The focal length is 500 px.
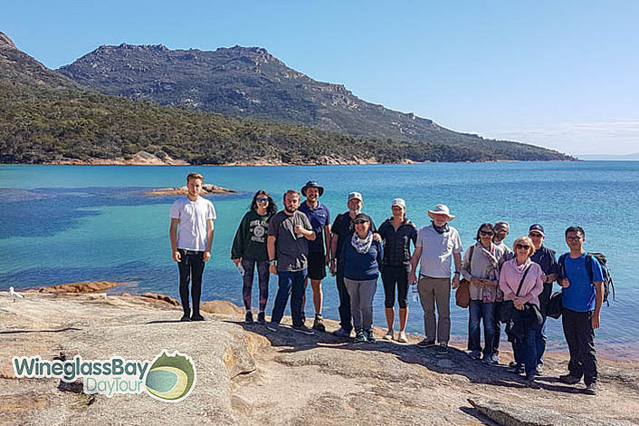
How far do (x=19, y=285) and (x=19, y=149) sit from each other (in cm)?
6352

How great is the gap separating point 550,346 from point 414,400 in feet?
17.4

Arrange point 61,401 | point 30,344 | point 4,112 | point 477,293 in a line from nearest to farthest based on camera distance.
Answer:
point 61,401 → point 30,344 → point 477,293 → point 4,112

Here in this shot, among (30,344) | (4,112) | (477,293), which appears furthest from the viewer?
(4,112)

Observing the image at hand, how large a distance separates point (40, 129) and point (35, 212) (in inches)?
1969

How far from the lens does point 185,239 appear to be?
20.3 feet

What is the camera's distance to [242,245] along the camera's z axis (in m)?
6.67

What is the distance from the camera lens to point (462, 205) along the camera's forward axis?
36500 millimetres

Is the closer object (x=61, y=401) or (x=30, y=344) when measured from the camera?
(x=61, y=401)

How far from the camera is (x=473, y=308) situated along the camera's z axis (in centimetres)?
627

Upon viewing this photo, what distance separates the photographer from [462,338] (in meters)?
9.18

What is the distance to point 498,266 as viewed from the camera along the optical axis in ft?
20.0

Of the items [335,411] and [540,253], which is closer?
[335,411]

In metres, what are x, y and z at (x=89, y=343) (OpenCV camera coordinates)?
(-2.32, 1.32, 5.05)

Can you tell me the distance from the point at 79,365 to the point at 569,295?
519 centimetres

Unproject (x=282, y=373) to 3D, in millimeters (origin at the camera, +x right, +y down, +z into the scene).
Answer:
(-387, 1697, 5301)

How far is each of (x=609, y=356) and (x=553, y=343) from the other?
0.89 m

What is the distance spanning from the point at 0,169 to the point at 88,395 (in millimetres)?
62655

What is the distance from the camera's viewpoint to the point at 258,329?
6.60m

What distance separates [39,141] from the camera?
67.7m

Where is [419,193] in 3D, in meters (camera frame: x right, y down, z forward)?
(9.28, -1.81, 46.56)

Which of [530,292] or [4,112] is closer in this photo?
[530,292]

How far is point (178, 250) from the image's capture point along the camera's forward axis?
6.26m
